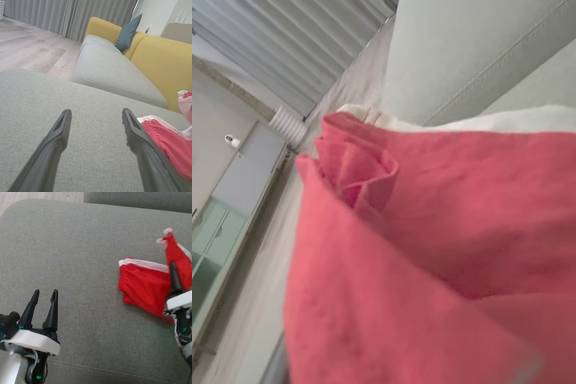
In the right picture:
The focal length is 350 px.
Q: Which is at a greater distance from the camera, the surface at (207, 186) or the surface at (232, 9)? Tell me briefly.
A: Probably the surface at (232, 9).
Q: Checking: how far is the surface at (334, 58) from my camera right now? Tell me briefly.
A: About 379 centimeters from the camera.
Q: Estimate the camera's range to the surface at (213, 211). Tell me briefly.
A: Around 234 centimeters.
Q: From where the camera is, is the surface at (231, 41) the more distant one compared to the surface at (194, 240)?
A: Yes.
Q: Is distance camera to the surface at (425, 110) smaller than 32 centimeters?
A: No.
